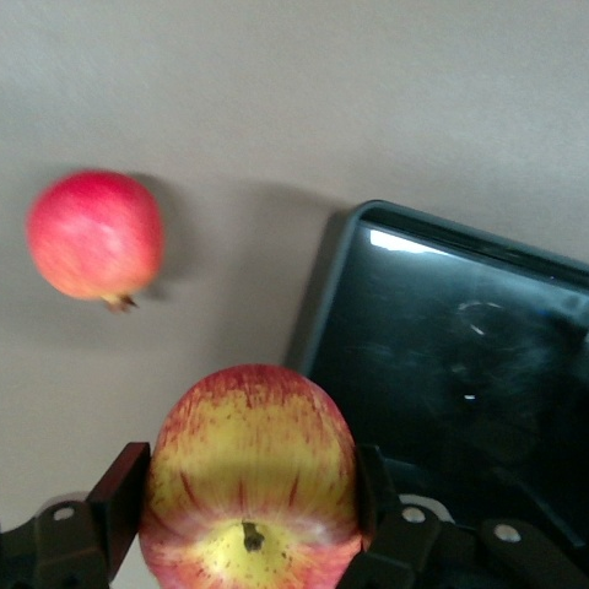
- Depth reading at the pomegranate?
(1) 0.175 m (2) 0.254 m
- 2
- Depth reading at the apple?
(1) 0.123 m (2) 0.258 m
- 1
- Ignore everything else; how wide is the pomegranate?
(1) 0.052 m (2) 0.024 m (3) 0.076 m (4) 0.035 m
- 3
